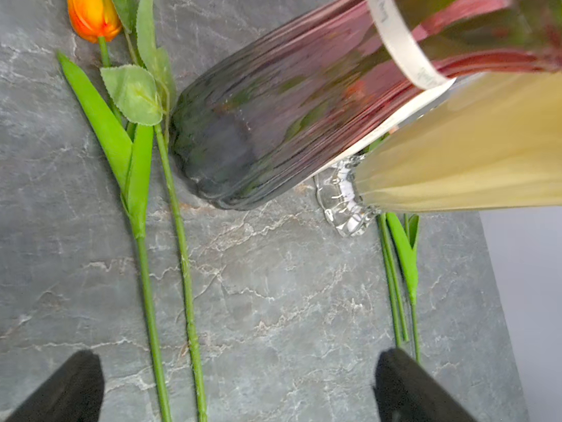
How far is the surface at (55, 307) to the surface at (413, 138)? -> It comes to 0.286m.
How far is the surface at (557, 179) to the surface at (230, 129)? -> It comes to 0.211m.
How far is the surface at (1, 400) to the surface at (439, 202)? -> It comes to 0.318m.
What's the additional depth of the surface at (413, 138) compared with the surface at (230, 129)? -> That's about 0.095m.
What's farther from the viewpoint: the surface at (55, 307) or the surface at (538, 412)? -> It would be the surface at (538, 412).
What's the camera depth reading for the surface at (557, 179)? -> Somewhere near 0.247m.
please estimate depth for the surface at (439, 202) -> I'd say 0.312m.
